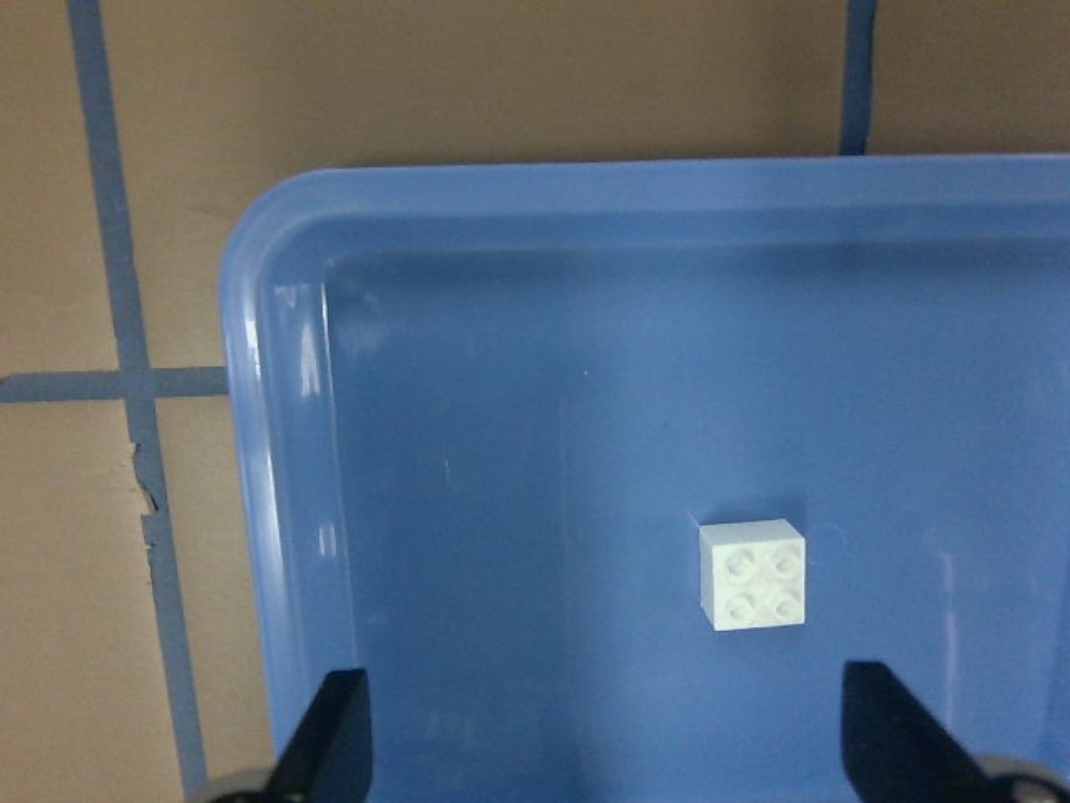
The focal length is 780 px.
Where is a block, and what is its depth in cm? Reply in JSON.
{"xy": [753, 559], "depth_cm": 26.8}
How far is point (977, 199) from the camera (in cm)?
25.6
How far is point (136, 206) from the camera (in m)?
0.256
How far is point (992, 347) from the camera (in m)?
0.273
